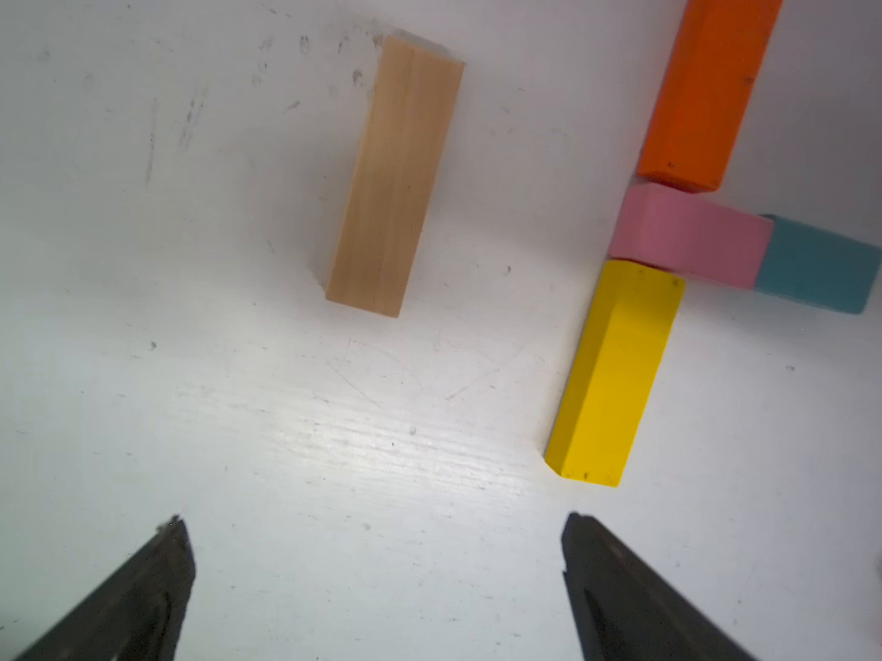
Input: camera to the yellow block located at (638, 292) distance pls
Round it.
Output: 16 centimetres
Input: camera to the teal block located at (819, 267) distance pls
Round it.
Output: 17 centimetres
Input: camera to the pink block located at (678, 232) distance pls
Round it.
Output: 16 centimetres
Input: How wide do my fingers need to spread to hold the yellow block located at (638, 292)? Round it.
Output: 3 centimetres
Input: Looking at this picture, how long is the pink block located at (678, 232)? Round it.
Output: 6 centimetres
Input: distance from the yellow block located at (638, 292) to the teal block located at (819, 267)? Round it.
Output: 8 centimetres
